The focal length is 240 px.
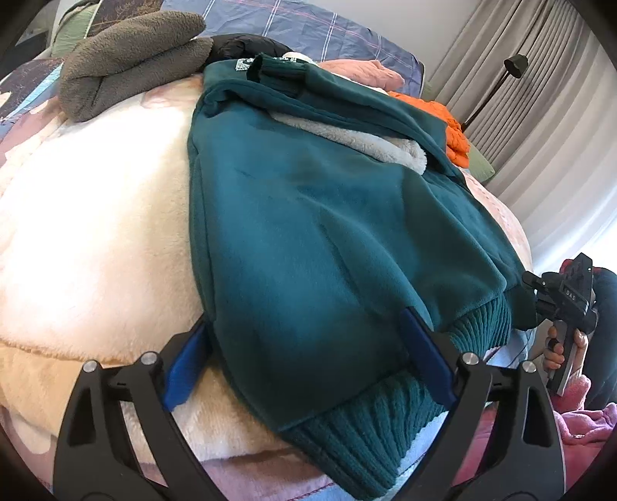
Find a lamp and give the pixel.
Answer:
[513, 66]

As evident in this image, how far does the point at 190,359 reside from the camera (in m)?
0.079

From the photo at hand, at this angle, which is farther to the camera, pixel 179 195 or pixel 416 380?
pixel 179 195

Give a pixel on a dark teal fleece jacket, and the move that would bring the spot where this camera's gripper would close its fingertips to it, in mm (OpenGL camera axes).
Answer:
(309, 239), offset (-1, 40, -17)

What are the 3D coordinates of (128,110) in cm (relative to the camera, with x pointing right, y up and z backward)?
(-22.7, 17.3, -19.6)

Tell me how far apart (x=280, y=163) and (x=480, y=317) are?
20.8cm

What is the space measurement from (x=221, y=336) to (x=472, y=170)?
1.356 meters

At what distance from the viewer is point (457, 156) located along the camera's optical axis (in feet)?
1.762

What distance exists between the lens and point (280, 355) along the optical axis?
9.9 centimetres

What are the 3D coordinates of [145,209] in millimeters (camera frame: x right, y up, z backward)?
(-110, 26, -130)

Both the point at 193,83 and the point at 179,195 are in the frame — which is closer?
the point at 179,195

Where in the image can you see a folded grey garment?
(131, 62)

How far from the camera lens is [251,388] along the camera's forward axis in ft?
0.299

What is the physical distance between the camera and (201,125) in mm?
191

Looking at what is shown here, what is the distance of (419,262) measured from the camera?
186 mm

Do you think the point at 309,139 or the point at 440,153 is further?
the point at 440,153

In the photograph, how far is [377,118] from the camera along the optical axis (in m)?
0.282

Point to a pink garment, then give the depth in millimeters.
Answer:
[363,71], 426 millimeters

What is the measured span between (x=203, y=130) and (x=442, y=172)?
413 mm

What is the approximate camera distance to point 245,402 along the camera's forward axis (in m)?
0.090

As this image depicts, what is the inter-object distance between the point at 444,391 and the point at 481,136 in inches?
63.61
